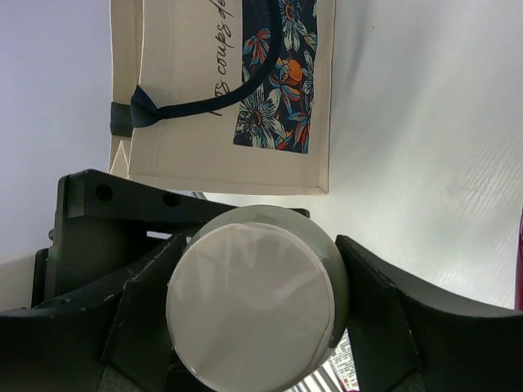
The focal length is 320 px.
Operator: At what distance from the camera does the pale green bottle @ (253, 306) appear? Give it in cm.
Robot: Roughly 8.8 centimeters.
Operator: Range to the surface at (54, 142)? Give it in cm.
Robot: About 65.9 centimeters.
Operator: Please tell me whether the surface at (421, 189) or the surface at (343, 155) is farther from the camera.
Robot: The surface at (343, 155) sits farther back.
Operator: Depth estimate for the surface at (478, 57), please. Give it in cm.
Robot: It's 27.7 centimeters away.
